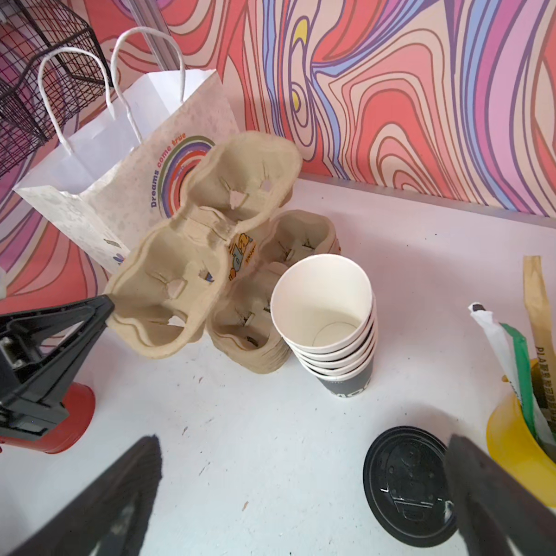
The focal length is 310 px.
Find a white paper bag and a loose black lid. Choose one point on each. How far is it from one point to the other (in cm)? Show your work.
White paper bag: at (102, 158), depth: about 38.1 cm
Loose black lid: at (406, 485), depth: about 30.7 cm
Offset in the image plane: about 47.7 cm
Depth offset = 38.1 - 30.7 = 7.4 cm
Straight-line distance = sqrt(offset in the image plane^2 + depth offset^2) = sqrt(47.7^2 + 7.4^2) = 48.3 cm
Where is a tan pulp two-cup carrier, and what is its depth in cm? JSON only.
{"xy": [204, 242], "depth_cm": 26.0}
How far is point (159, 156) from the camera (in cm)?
32.3
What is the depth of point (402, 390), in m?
0.382
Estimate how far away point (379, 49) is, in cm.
44.7
